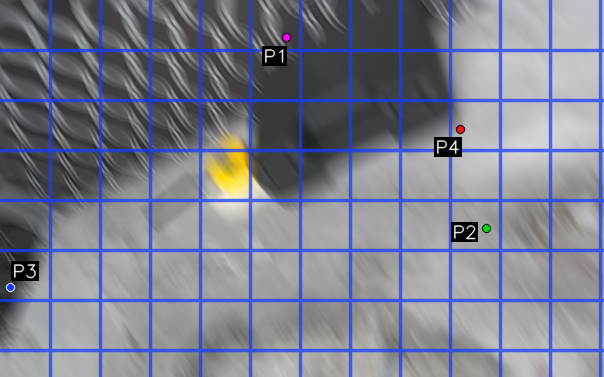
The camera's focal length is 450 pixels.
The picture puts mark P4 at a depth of 467 millimetres.
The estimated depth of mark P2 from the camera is 383 millimetres.
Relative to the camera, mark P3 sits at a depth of 883 millimetres.
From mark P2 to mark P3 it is 835 millimetres.
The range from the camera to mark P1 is 675 millimetres.
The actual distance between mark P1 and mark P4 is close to 314 millimetres.
